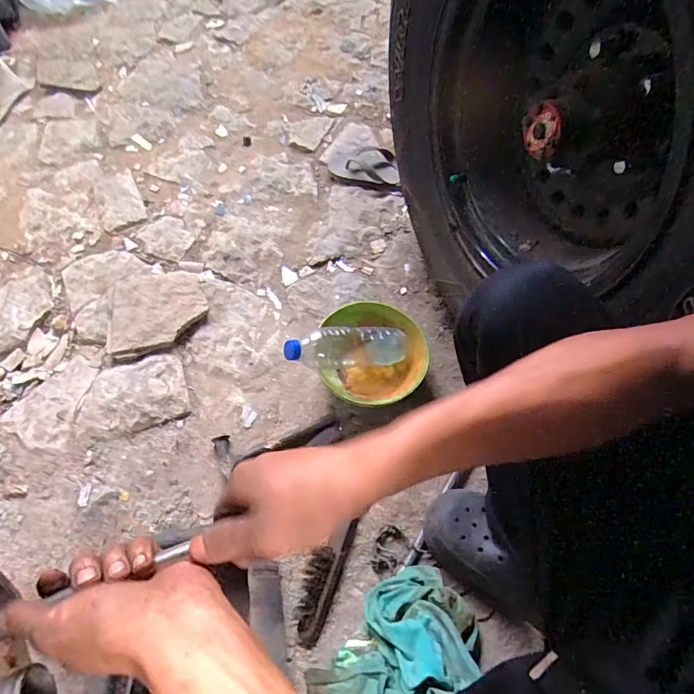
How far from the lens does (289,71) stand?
1.233 meters

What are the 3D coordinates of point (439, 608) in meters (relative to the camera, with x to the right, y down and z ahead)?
(0.118, 0.333, 0.554)

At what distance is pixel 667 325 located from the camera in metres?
0.317

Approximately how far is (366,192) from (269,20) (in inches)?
30.54

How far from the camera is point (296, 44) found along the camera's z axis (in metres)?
1.262

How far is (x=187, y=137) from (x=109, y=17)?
584 mm

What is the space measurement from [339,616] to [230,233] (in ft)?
2.508

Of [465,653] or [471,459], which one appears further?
[465,653]

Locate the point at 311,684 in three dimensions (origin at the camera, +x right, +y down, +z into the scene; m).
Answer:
(-0.042, 0.397, 0.512)

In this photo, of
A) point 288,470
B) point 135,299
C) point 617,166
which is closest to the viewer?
point 288,470

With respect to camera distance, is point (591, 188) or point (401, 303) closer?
point (591, 188)

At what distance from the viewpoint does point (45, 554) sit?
656mm

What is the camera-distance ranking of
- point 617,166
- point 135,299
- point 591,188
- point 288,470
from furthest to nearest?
point 135,299, point 591,188, point 617,166, point 288,470

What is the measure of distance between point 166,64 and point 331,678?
4.796ft

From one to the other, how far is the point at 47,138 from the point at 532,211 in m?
1.158

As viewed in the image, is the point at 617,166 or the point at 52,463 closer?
the point at 617,166

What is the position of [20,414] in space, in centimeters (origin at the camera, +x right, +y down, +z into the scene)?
(-56.7, 11.7, 75.4)

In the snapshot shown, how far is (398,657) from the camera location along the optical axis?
1.684 ft

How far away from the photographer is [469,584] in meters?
0.608

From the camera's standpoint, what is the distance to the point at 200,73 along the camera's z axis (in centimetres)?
121.7

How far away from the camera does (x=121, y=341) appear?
792 mm

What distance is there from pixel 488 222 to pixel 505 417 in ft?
1.505

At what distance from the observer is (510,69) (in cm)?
54.3
